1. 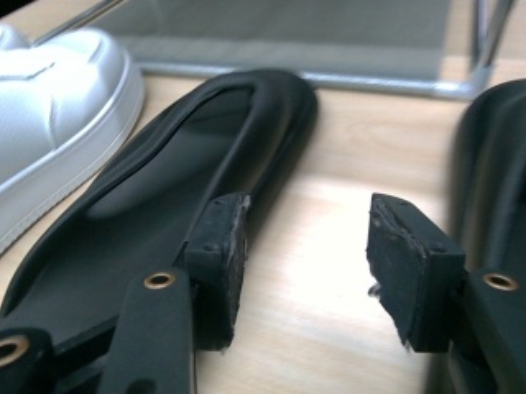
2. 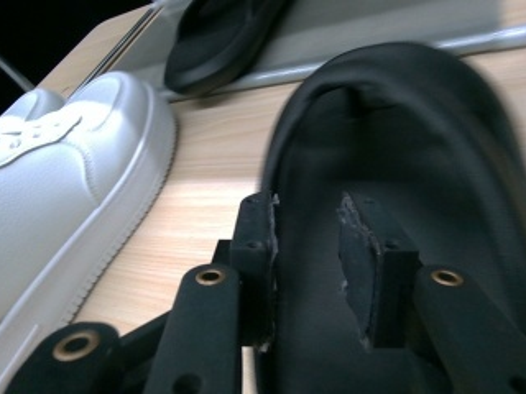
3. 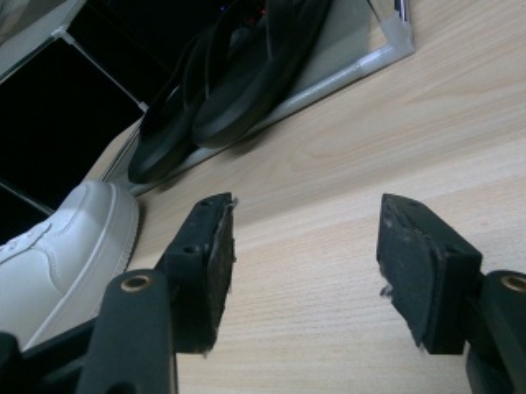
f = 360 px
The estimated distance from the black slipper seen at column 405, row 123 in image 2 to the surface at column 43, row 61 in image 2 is 153.9 centimetres.
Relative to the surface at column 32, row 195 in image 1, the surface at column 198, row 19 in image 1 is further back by 20.2 centimetres.
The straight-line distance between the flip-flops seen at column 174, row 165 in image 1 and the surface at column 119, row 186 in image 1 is 3.3 centimetres.
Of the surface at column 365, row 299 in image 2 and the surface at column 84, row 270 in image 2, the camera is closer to the surface at column 365, row 299 in image 2.
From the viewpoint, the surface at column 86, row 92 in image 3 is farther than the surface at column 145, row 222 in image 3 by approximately 127.2 centimetres.
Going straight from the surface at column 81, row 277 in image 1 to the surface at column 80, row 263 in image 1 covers 0.9 centimetres.
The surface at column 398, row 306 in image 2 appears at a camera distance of 7.6 centimetres.
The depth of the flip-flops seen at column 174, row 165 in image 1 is 21.3 centimetres.
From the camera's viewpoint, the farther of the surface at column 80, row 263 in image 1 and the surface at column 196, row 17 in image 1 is the surface at column 196, row 17 in image 1.
